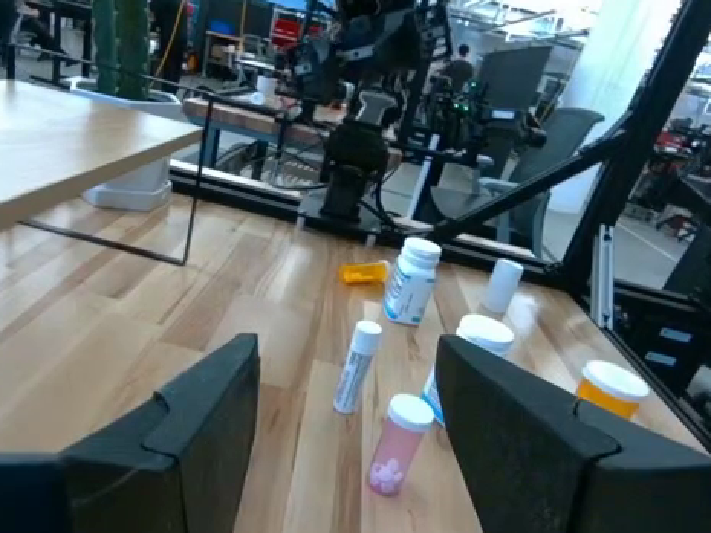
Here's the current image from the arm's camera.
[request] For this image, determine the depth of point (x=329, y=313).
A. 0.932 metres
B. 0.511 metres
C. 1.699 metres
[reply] B
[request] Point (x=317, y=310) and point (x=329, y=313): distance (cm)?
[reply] 1.3 centimetres
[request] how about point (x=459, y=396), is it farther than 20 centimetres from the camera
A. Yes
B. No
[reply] B
